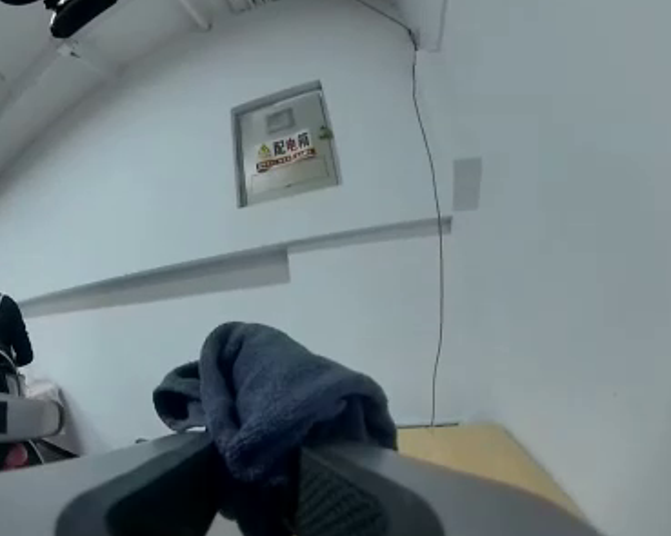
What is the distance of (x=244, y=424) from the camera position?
0.266 ft

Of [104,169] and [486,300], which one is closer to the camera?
[486,300]

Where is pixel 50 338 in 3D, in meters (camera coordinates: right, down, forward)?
(-2.366, 0.568, 1.452)

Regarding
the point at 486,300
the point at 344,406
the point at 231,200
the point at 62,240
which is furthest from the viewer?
the point at 62,240

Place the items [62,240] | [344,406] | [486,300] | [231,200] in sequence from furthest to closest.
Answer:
[62,240]
[231,200]
[486,300]
[344,406]

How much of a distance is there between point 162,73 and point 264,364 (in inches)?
83.77

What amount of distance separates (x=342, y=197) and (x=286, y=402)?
3.540 feet

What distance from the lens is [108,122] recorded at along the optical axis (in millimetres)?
1405

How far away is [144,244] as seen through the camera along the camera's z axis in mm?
1222

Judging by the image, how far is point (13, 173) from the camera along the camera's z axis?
1632 millimetres

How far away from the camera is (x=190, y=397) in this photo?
0.315 feet

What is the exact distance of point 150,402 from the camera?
127.3cm

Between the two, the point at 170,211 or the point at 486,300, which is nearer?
the point at 486,300

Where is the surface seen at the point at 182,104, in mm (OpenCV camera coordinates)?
(-814, -982, 1310)

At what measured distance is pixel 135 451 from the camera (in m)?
0.058

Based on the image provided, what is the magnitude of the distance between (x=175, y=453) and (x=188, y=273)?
1473 mm

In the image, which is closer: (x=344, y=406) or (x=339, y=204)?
(x=344, y=406)

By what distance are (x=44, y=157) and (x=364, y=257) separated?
287.6 cm

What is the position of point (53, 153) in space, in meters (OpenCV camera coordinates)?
(-2.321, -1.111, 1.498)

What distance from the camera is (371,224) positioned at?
42.67 inches

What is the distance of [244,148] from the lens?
125.1 cm

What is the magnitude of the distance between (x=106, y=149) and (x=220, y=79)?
93.4 centimetres

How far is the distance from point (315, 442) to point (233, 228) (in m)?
1.187
